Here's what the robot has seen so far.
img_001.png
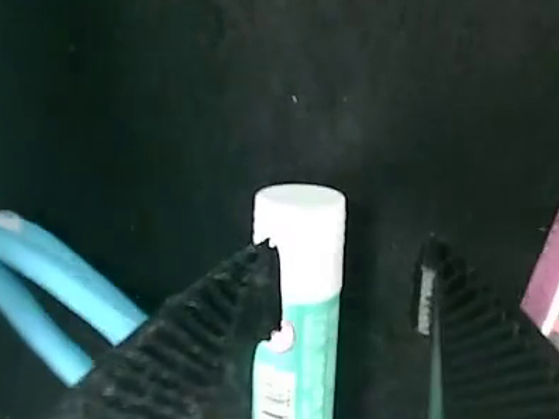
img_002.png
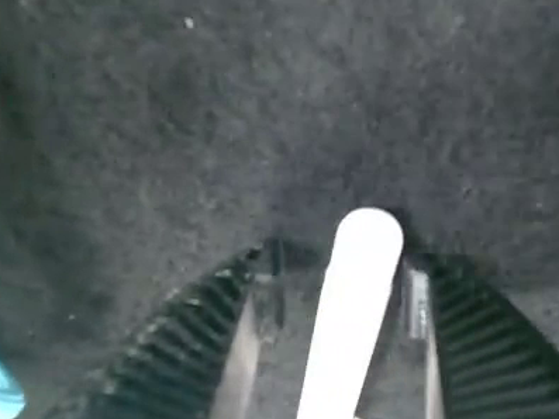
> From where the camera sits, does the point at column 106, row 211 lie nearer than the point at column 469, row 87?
No
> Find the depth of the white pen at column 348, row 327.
Approximately 11.8 cm
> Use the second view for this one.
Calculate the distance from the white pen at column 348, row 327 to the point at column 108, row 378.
Approximately 4.3 cm
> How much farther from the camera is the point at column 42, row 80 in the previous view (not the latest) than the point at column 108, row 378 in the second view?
5.7 cm
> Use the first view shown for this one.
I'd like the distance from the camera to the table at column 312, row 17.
Approximately 13.9 cm
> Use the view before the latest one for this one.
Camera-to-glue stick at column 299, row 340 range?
Approximately 13.6 cm
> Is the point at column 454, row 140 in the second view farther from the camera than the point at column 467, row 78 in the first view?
No
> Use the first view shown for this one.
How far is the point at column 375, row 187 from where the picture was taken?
Approximately 14.9 cm
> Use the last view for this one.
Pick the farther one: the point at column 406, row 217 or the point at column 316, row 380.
The point at column 316, row 380
